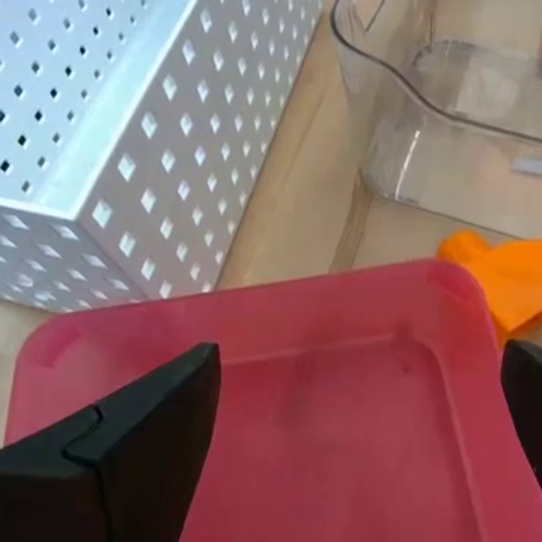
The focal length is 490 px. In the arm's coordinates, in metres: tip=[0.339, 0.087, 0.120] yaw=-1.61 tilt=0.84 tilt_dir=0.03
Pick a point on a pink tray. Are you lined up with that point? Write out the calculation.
Pink tray: pixel (365, 452)
Where the gripper would land if it went straight down: (367, 449)
Error right in the image ≈ -0.001 m
Error up in the image ≈ -0.001 m
Image right, in the arm's axes = (cos(yaw), sin(yaw)) = (cos(-1.61), sin(-1.61)) = (-0.039, -0.999)
Image up, in the arm's axes = (-sin(yaw), cos(yaw)) = (0.999, -0.039)
Move = error right × image right + error up × image up = -0.001 × (-0.039, -0.999) + (-0.001) × (0.999, -0.039) = (-0.001, 0.001) m
Target = tip + move = (0.339, 0.087) + (-0.001, 0.001) = (0.338, 0.088) m
Length of the move = √((-0.001)² + 0.001²) = 0.001 m
Lined up (within 0.02 m)? 0.001 < 0.02, so yes
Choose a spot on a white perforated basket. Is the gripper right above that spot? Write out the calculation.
White perforated basket: pixel (56, 125)
Where the gripper would land if it went straight down: (367, 449)
Error right in the image ≈ -0.193 m
Error up in the image ≈ 0.202 m
Image right, in the arm's axes = (cos(yaw), sin(yaw)) = (cos(-1.61), sin(-1.61)) = (-0.039, -0.999)
Image up, in the arm's axes = (-sin(yaw), cos(yaw)) = (0.999, -0.039)
Move = error right × image right + error up × image up = -0.193 × (-0.039, -0.999) + 0.202 × (0.999, -0.039) = (0.209, 0.185) m
Target = tip + move = (0.339, 0.087) + (0.209, 0.185) = (0.548, 0.272) m
Length of the move = √(0.209² + 0.185²) = 0.279 m
Lined up (within 0.02 m)? 0.279 ≥ 0.02, so no
